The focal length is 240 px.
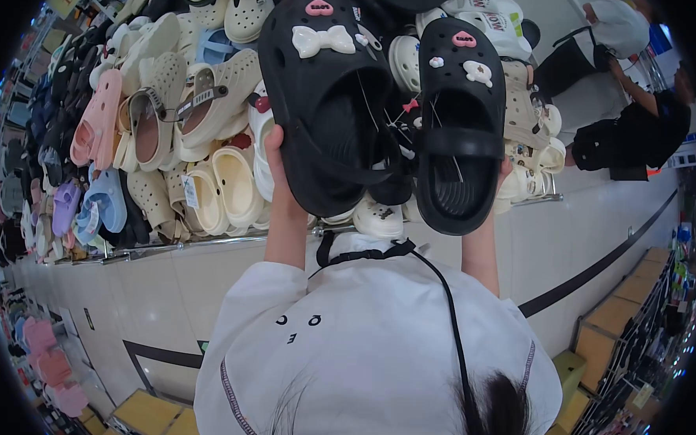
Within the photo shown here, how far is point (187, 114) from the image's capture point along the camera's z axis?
1.189 feet

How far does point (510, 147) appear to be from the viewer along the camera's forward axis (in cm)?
51.9

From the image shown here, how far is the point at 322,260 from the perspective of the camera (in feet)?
1.389

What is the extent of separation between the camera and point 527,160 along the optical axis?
19.94 inches

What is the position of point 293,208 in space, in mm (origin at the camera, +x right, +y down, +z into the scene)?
(-69, -11, 302)

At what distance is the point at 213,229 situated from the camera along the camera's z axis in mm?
521

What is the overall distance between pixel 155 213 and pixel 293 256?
0.458 meters

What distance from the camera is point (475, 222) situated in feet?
0.793

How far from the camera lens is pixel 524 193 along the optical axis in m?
0.508

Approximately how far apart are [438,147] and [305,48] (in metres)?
0.144

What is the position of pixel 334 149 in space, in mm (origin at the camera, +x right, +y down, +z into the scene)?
(-14, -74, 258)

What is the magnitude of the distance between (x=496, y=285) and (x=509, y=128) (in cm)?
35.8

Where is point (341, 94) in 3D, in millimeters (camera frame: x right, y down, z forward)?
(-7, -137, 244)

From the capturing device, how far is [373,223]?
0.478m

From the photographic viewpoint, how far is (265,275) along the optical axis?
11.77 inches
